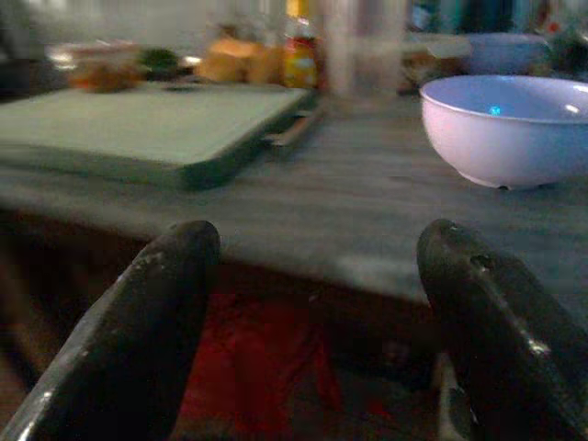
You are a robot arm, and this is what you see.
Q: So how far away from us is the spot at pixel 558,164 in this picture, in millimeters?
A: about 231 millimeters
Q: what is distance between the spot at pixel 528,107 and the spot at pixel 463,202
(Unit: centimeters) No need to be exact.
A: about 12 centimeters
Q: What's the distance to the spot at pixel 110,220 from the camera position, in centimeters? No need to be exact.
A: about 26 centimeters
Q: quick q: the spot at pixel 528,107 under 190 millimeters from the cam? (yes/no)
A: no
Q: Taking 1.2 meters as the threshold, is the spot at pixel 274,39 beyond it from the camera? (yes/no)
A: no
